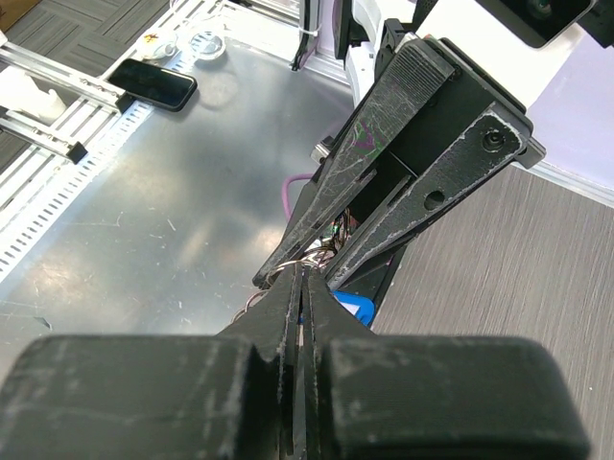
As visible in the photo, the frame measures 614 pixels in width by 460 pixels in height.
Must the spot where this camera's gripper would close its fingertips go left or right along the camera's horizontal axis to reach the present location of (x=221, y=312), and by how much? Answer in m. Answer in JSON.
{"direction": "left", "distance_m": 0.114}

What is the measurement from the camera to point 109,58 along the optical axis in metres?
1.717

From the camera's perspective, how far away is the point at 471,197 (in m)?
0.590

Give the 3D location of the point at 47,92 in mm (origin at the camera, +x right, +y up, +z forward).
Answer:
(-457, 241, 651)

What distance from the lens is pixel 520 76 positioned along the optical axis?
0.505 ft

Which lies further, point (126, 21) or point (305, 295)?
point (126, 21)

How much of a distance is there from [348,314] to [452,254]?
0.500 meters

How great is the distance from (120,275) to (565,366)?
0.613 meters

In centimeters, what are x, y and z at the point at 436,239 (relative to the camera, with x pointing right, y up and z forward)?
(19.0, -1.4, 56.0)

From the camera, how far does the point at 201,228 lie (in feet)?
1.809

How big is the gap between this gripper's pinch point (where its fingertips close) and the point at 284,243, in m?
0.022

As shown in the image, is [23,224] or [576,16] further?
[23,224]

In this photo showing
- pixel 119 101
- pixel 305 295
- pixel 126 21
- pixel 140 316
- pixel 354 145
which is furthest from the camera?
pixel 126 21

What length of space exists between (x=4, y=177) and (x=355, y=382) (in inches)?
28.61

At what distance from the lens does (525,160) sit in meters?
0.161

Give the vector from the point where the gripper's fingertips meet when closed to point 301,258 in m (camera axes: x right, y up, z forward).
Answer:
(0.000, 0.005, 0.019)

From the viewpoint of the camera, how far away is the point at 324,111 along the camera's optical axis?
2.130ft

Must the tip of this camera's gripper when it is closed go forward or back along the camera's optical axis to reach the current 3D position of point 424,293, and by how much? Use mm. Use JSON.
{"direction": "forward", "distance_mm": 376}

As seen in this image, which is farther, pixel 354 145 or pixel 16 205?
pixel 16 205

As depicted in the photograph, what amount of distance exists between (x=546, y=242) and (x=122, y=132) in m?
0.692

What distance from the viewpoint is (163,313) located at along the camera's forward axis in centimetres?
49.9

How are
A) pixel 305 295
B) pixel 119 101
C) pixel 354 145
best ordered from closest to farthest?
1. pixel 305 295
2. pixel 354 145
3. pixel 119 101

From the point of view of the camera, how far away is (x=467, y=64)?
15.6cm

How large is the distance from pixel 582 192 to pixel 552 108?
14.5 centimetres

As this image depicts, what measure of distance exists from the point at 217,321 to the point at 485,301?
371mm

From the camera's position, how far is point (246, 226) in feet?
1.822

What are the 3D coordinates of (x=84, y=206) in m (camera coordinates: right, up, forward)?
(-0.336, 0.035, 0.560)
